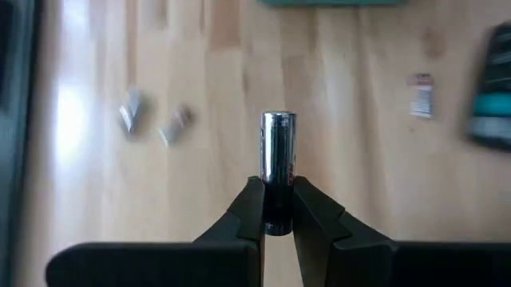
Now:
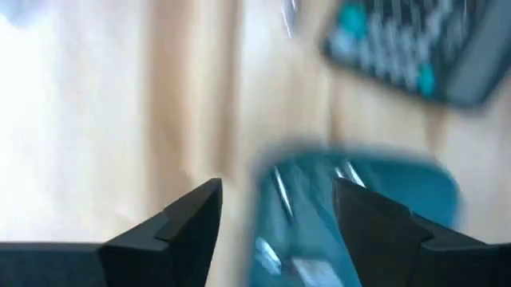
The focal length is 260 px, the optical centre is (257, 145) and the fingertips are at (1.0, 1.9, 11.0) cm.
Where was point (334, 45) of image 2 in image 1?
[484, 132]
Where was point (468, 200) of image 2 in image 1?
out of view
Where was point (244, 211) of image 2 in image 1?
out of view
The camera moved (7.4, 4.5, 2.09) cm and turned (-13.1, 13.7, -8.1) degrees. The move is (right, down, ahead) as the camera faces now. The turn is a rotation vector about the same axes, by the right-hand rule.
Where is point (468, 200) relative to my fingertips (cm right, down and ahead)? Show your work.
In image 1: out of view, so can't triangulate
Depth by eye ~ 26.4 cm
Right of the camera ~ 21.8 cm
Down from the camera ~ 5.7 cm
Offset = (right, down, depth) - fingertips = (21.8, 5.7, 26.4) - (1.0, 1.9, 11.0) = (20.8, 3.8, 15.4) cm
Would the fingertips close on that exact spot? no
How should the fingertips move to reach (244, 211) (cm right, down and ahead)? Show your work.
In image 1: out of view, so can't triangulate
Depth by eye ~ 25.6 cm
Right of the camera = (x - centre x) * depth / focal length = (244 - 257) * 25.6 / 260 = -1.3 cm
Down from the camera = (y - centre y) * depth / focal length = (211 - 145) * 25.6 / 260 = 6.5 cm
Offset = (right, down, depth) - fingertips = (-1.3, 6.5, 25.6) - (1.0, 1.9, 11.0) = (-2.3, 4.6, 14.6) cm
Would the fingertips close on that exact spot? no
